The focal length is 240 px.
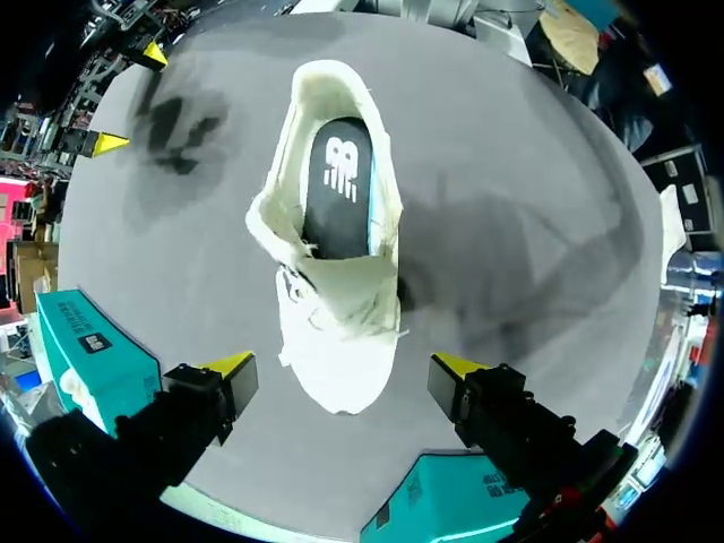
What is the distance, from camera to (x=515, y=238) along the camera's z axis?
0.221 metres

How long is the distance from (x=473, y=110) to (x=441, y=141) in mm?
74

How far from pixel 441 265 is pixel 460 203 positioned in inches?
2.70

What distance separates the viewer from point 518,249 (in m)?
0.221

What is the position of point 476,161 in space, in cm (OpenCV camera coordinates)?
(13.6, -12.1, 21.9)

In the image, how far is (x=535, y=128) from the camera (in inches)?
8.21

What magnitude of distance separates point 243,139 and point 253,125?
22mm

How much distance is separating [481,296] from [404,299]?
85mm

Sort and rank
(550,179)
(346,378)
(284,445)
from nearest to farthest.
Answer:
(346,378) → (550,179) → (284,445)

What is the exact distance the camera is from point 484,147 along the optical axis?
21.7 cm

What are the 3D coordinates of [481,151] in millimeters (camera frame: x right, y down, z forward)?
(144, -135, 218)

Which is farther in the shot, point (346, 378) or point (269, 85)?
point (269, 85)

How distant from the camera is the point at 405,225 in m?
0.228

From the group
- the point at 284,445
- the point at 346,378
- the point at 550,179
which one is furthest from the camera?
the point at 284,445

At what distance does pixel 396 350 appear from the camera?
0.770 ft

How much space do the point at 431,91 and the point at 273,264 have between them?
10.79 inches

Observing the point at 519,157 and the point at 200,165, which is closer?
the point at 519,157

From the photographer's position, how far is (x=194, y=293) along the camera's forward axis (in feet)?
0.803

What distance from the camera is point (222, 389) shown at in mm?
70

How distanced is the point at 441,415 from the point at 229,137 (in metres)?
0.426

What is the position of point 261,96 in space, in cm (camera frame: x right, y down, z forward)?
(-11.6, -22.0, 22.8)

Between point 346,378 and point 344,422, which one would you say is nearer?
point 346,378

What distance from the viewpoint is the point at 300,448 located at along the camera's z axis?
24.7 centimetres
